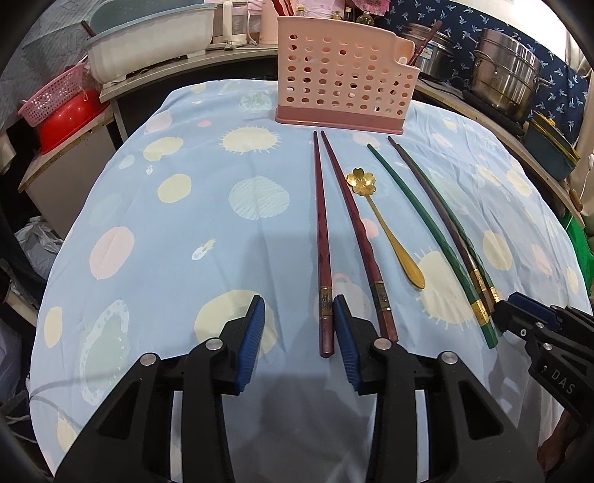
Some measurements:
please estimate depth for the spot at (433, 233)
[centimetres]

16.7 centimetres

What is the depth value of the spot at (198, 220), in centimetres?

16.0 centimetres

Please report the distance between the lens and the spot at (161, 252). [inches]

5.5 inches

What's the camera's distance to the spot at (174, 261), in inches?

5.4 inches

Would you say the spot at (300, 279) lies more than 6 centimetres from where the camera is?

yes

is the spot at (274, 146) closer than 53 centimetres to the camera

yes

